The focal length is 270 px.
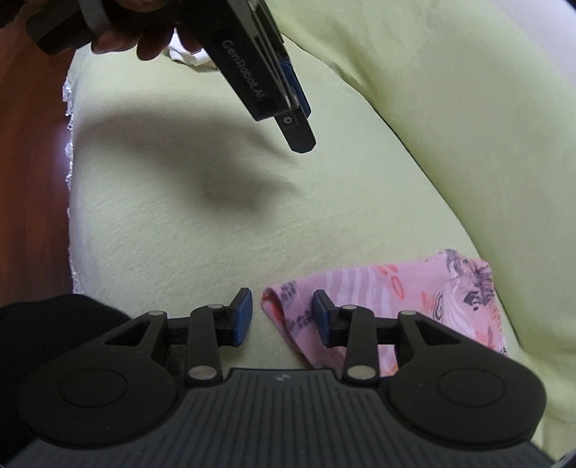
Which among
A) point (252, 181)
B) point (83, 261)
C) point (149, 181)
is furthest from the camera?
point (252, 181)

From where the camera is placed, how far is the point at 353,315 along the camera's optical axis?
0.302 feet

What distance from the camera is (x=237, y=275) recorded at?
0.597 ft

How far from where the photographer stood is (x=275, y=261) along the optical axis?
0.205 metres

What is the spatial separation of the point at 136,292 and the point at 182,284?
1.18 inches

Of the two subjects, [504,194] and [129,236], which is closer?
[129,236]

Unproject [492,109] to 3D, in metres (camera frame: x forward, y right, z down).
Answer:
(0.404, 0.436, -0.260)

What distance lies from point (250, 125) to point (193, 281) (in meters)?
0.198

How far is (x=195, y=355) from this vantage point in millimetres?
63

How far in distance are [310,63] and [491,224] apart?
0.572 meters

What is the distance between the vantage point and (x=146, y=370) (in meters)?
0.052

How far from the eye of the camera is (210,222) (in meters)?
0.193

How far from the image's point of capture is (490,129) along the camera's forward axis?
1.382ft

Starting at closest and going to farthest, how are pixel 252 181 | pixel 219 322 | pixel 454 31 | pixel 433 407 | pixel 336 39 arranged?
pixel 433 407 → pixel 219 322 → pixel 252 181 → pixel 454 31 → pixel 336 39

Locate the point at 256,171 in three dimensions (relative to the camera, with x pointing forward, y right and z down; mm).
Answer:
(250, -30, -59)

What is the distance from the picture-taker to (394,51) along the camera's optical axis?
1.662ft

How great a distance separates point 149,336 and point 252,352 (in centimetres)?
10.0

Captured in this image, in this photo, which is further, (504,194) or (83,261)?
(504,194)

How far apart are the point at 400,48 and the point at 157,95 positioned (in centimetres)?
57.0

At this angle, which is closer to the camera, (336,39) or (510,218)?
(510,218)

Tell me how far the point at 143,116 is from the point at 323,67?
56.9 cm

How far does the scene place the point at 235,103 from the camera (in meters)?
0.299

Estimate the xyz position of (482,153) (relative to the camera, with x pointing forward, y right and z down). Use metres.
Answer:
(0.449, 0.416, -0.169)
